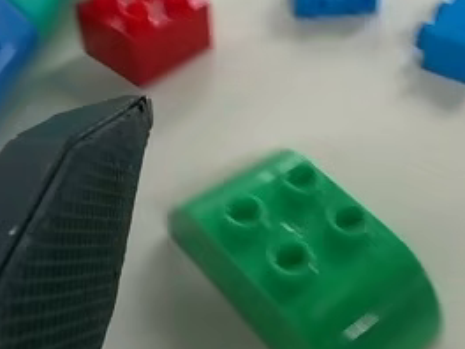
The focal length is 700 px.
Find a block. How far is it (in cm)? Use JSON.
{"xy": [326, 284], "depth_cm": 13.8}
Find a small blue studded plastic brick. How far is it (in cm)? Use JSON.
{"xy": [460, 43], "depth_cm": 21.7}
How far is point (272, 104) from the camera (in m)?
0.210
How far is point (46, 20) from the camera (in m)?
0.192
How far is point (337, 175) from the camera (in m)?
0.186
